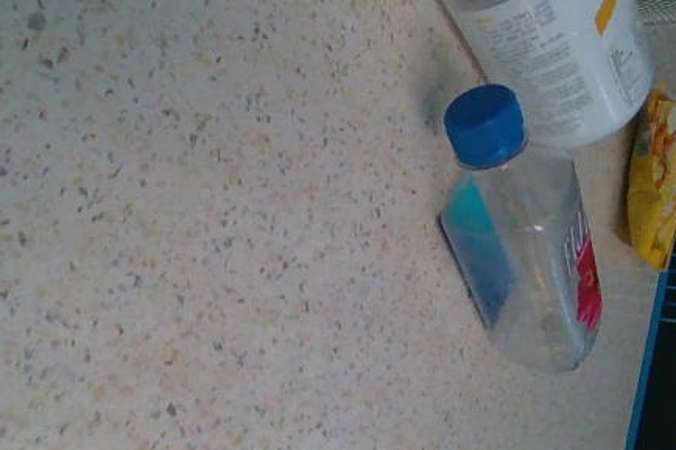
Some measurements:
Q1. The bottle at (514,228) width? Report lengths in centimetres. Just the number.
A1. 6.1

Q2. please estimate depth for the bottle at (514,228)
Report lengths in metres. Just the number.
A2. 0.265

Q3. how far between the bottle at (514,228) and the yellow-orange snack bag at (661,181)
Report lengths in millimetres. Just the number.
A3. 289

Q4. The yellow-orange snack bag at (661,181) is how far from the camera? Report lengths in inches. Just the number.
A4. 18.5

